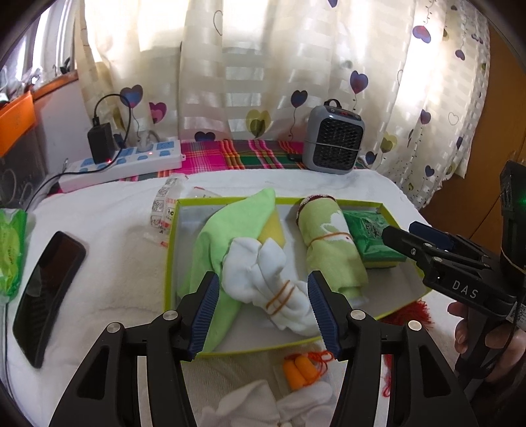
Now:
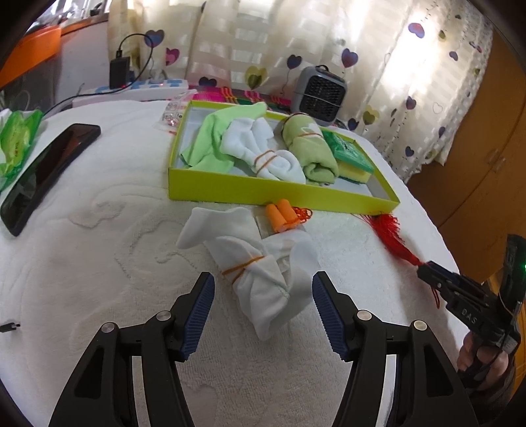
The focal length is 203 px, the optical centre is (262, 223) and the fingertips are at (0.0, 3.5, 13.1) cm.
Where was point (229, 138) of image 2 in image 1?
[230, 275]
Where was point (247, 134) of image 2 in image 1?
[252, 272]
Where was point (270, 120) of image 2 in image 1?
[281, 206]
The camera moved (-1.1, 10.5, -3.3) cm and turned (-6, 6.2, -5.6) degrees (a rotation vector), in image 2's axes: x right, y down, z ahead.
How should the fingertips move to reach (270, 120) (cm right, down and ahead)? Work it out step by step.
Match in image 1: (281, 206)
Lens distortion: too large to triangulate
Depth by eye ≈ 26.4 cm
Right of the camera ≈ 1.1 cm
Down from the camera ≈ -14.8 cm
Offset = (right, down, depth) − fingertips = (1.1, -14.8, 26.4) − (0.0, 3.5, 13.1) = (1.1, -18.3, 13.3) cm
Would the fingertips close on that exact spot? no
